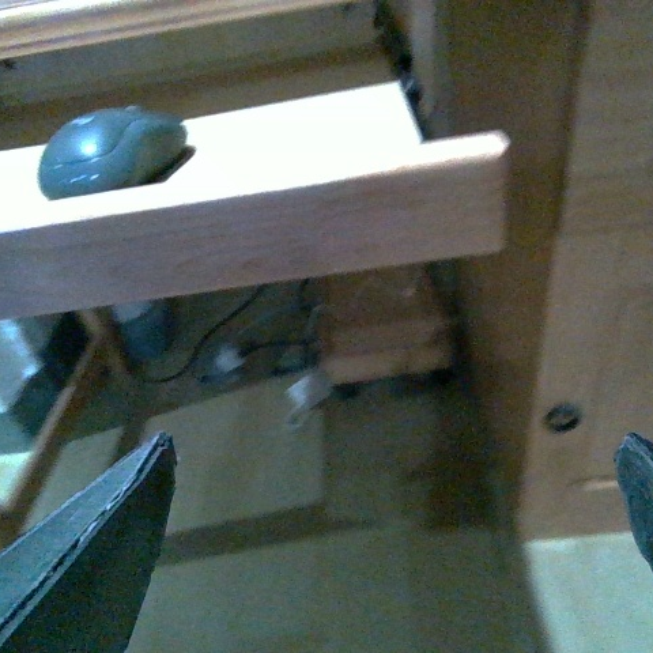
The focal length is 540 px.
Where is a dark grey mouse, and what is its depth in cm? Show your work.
Position in the image: (109, 148)
Edges: (40, 162), (186, 134)
Size in the image = √((186 − 40)² + (162 − 134)²) = 149 px
Actual size ≈ 7.6 cm
Distance = focal length × actual size / size in the image = 540 × 7.6 / 149 = 27.5 cm
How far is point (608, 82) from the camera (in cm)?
37.2
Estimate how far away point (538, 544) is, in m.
0.781
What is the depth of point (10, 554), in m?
0.069
